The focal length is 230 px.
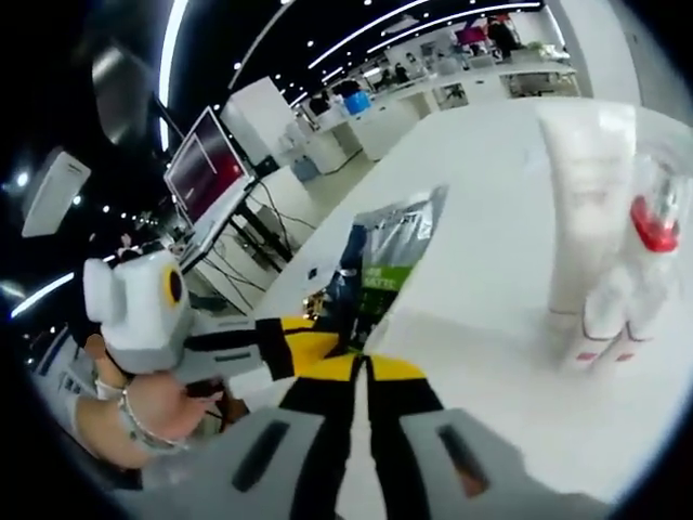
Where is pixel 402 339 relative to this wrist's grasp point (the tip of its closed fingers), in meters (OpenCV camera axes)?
(0.037, 0.038, 0.106)

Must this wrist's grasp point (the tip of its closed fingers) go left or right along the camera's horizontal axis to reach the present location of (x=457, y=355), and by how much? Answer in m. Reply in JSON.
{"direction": "right", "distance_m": 0.084}

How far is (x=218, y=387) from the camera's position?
11.1 centimetres

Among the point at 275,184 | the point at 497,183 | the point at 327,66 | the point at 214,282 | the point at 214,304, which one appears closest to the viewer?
the point at 497,183

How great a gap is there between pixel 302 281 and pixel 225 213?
218 mm

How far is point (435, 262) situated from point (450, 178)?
0.216 metres

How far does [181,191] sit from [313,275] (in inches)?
23.10

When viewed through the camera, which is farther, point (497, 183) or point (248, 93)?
point (248, 93)

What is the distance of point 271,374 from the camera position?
0.437 feet

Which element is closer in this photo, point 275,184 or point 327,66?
point 275,184

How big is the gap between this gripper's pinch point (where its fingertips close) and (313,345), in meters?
0.055

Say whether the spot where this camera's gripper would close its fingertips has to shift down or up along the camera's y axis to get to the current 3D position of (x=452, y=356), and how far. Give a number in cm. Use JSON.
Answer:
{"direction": "down", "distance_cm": 4.4}

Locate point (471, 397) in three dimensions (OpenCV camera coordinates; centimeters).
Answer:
(9.9, 12.5, 15.2)

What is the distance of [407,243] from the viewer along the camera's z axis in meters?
0.157

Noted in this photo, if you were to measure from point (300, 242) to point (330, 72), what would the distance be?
490.7cm

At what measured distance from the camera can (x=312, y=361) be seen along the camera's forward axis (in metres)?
0.151

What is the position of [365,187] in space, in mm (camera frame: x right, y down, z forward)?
(20, -172, 572)

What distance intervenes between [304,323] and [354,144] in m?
3.890

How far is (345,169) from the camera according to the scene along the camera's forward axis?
138.03 inches

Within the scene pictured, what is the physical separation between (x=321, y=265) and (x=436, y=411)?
374 mm

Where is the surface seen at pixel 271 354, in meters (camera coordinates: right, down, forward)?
(-0.060, 0.069, 0.138)

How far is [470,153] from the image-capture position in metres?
0.434

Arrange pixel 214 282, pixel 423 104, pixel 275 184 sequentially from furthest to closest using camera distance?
pixel 423 104 > pixel 275 184 > pixel 214 282

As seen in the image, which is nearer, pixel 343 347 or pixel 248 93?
pixel 343 347

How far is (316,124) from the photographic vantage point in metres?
3.450

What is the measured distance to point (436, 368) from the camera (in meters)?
0.190

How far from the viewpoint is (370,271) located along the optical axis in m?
0.174
